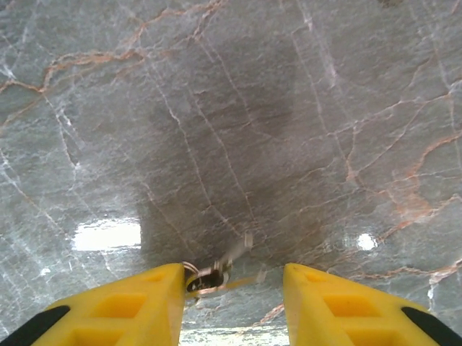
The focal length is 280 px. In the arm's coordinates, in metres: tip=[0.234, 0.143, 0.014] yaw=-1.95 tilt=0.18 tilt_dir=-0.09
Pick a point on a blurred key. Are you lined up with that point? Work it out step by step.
Blurred key: pixel (208, 280)
Where the gripper would land: (235, 273)
Error right in the picture ≈ -0.009 m
Error up in the picture ≈ -0.002 m
Picture right, in the arm's axes = (cos(yaw), sin(yaw)) = (cos(-1.95), sin(-1.95)) = (-0.370, -0.929)
Picture up, in the arm's axes = (-sin(yaw), cos(yaw)) = (0.929, -0.370)
Move = error right × picture right + error up × picture up = -0.009 × (-0.370, -0.929) + (-0.002) × (0.929, -0.370) = (0.001, 0.009) m
Goal = tip + move = (0.234, 0.143) + (0.001, 0.009) = (0.235, 0.152) m
Length of the move = √(0.001² + 0.009²) = 0.009 m
Lined up (within 0.02 m)? 0.009 < 0.02, so yes
